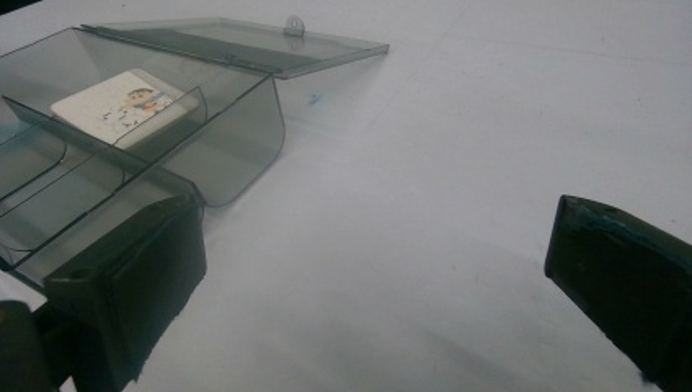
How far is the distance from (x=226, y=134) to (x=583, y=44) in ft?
0.827

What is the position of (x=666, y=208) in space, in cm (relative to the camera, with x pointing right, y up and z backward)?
(13.6, -0.5, -14.9)

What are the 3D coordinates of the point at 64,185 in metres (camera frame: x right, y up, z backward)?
(-0.154, 0.006, -0.192)

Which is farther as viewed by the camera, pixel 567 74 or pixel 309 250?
pixel 567 74

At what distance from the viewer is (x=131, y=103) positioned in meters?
0.200

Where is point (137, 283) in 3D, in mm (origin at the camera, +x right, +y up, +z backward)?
(-37, -15, -62)

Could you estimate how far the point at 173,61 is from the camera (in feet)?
0.658

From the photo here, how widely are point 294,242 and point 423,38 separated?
206mm

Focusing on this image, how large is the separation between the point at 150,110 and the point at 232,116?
0.255 ft

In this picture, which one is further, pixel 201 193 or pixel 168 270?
pixel 201 193

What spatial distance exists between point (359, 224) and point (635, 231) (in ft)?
0.335

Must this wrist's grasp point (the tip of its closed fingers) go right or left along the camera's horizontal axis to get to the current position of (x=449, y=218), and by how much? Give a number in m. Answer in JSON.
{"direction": "right", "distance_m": 0.037}

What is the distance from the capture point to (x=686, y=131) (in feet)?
0.590

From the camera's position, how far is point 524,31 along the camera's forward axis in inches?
10.56

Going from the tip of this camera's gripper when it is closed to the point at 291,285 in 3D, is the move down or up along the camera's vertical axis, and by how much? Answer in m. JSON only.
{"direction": "down", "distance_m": 0.029}

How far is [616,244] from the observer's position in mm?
70

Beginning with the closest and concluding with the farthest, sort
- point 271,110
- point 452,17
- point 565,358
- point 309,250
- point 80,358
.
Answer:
point 80,358 → point 565,358 → point 309,250 → point 271,110 → point 452,17

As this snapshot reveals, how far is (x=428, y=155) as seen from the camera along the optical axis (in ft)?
0.599

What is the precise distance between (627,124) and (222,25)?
0.327 m

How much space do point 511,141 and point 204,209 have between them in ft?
0.522

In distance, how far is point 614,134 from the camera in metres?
0.183

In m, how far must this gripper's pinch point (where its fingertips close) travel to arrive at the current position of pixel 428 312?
0.044

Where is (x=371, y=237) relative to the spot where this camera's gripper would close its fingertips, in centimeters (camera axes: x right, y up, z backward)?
(0.2, -1.1, -3.9)

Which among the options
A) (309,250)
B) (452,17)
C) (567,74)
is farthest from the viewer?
(452,17)

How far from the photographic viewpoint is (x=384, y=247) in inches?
5.81

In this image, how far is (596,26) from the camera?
264mm

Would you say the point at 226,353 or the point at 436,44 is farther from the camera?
the point at 436,44
